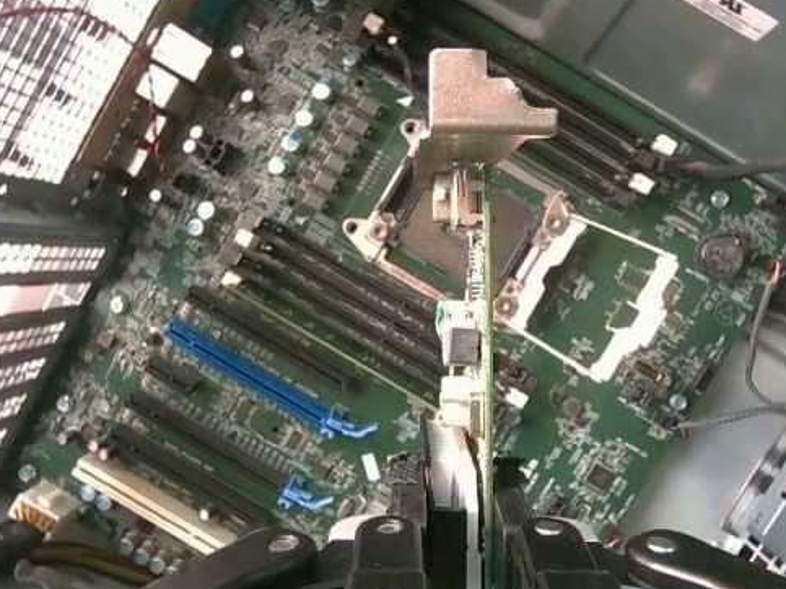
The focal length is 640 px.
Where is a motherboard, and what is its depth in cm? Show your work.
Pixel: (251, 370)
Endpoints: (135, 185), (647, 480)
Size in the image = sqrt((647 - 135)**2 + (480 - 185)**2) = 591 px
Actual size ~ 29.2 cm
Depth = focal length * actual size / size in the image = 640 * 29.2 / 591 = 31.6 cm
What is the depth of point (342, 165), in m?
0.306
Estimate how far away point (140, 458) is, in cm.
31.6
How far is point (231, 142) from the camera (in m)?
0.313
